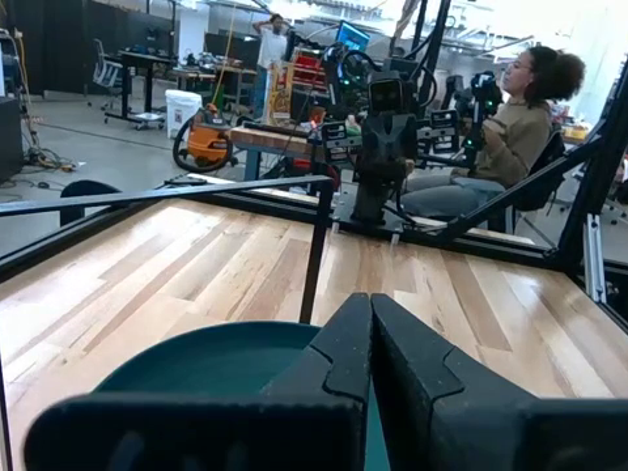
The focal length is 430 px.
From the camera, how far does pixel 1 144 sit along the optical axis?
10.977 ft

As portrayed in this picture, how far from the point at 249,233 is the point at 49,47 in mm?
5766

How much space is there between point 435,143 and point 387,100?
0.088 metres

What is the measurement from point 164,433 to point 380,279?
1.900ft

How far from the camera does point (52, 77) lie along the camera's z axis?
17.056 feet

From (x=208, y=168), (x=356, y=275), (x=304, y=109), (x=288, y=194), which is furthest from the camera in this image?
(x=208, y=168)

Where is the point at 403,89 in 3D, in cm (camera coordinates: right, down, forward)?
(12.3, -19.9, 57.4)

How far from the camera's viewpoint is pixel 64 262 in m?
0.510

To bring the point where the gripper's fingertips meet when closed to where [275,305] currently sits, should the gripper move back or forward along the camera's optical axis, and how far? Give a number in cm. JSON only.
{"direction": "forward", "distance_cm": 38.2}

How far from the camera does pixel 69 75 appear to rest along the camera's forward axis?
520.2 cm

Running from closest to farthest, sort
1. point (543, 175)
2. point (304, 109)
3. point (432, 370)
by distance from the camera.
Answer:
1. point (432, 370)
2. point (543, 175)
3. point (304, 109)

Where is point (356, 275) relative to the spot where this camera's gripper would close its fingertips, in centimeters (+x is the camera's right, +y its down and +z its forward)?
(4.6, 3.7, 49.5)

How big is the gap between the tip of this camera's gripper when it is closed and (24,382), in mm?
333

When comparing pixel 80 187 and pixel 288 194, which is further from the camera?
pixel 288 194

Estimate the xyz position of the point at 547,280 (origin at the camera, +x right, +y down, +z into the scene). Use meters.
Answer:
(0.399, 0.077, 0.699)

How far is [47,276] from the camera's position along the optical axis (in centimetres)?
47.3

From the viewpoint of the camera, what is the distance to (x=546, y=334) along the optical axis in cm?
51.8

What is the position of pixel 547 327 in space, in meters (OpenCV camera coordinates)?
(0.307, 0.121, 0.538)

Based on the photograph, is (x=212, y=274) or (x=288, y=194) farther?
(x=288, y=194)

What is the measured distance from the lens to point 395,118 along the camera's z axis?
1.852ft

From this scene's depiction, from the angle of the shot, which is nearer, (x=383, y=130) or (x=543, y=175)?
(x=383, y=130)

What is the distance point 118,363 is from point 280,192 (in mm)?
588

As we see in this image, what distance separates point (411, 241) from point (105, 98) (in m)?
5.643

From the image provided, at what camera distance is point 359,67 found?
0.647 m

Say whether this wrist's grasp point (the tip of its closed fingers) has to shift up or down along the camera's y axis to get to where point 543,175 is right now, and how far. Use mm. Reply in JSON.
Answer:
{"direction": "up", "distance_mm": 123}

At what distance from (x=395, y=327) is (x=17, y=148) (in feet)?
14.160

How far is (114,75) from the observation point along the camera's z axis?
17.151 feet
